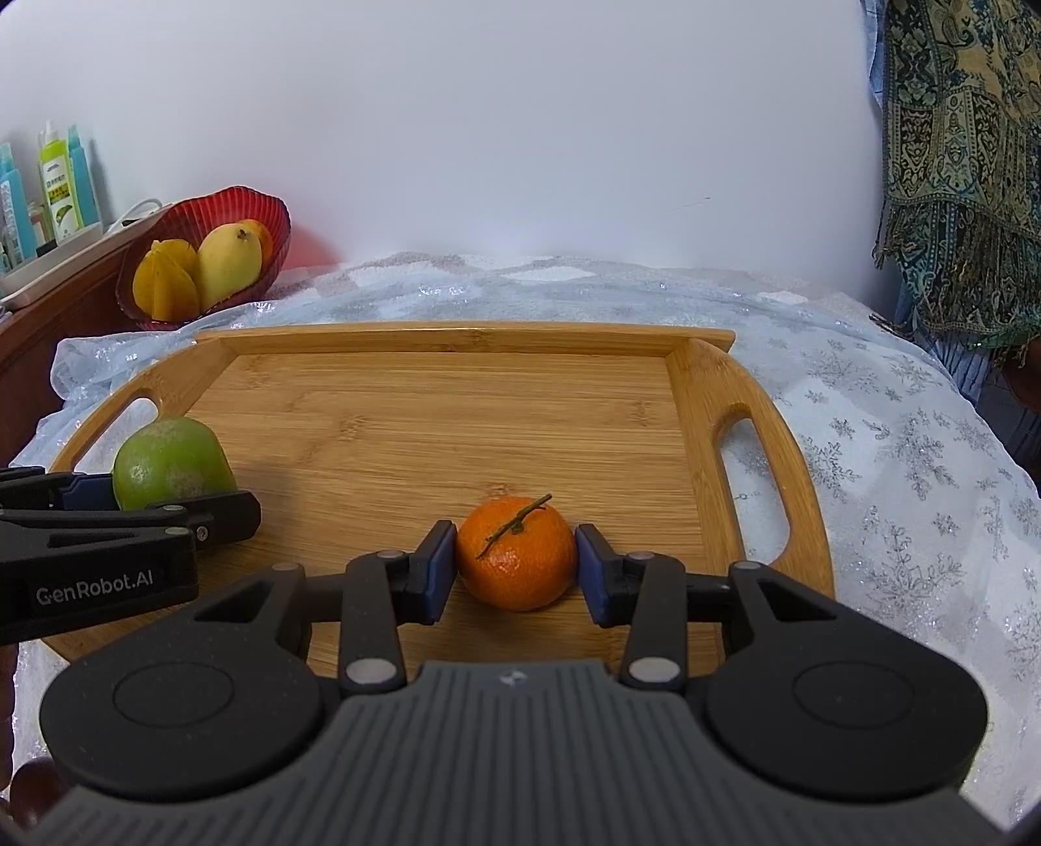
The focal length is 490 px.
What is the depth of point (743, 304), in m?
0.384
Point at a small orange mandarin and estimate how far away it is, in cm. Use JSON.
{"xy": [516, 554], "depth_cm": 12.6}
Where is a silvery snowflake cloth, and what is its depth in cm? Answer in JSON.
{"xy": [898, 456], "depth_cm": 21.4}
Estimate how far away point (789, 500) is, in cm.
15.1
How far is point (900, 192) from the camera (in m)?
0.372
